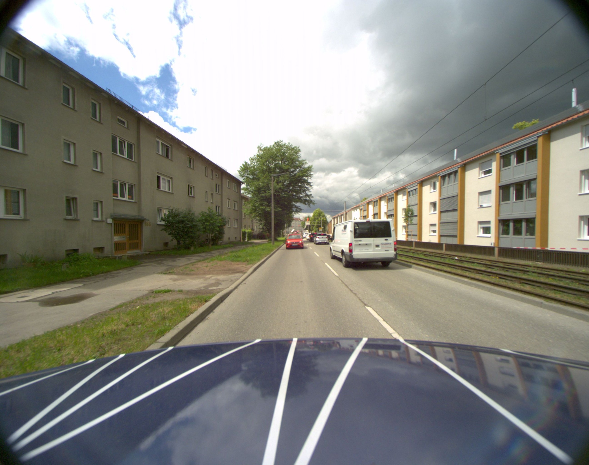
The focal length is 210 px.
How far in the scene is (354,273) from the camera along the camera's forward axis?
27.1 feet

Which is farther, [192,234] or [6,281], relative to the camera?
[192,234]

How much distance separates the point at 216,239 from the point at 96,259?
11.2 m

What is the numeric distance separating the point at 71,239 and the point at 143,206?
4.60m

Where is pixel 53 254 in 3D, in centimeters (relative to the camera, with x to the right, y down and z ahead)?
(-1068, 87, 912)

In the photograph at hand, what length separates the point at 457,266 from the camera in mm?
10453

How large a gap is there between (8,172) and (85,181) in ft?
8.76

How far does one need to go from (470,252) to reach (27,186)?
22583mm

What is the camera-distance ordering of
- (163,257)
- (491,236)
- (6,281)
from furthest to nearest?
(491,236) > (163,257) > (6,281)

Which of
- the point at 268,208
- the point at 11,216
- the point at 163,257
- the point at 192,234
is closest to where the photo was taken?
the point at 11,216

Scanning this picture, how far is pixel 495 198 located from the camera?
17.1 meters

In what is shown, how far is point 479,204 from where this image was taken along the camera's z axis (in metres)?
18.8

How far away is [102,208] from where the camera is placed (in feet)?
37.0

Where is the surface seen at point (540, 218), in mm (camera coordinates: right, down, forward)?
(16195, -1078, 13685)

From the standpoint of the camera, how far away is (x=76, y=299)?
17.7 feet

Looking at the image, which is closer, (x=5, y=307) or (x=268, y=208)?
(x=5, y=307)

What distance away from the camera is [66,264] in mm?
8890

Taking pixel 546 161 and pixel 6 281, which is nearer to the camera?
pixel 6 281

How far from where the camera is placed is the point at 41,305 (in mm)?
5008

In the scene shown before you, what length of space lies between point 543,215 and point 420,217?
13538 millimetres

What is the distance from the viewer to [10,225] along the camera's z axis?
7856 millimetres

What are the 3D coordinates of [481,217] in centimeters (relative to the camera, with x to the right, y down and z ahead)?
(1668, -156, 1852)

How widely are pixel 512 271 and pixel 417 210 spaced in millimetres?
20243
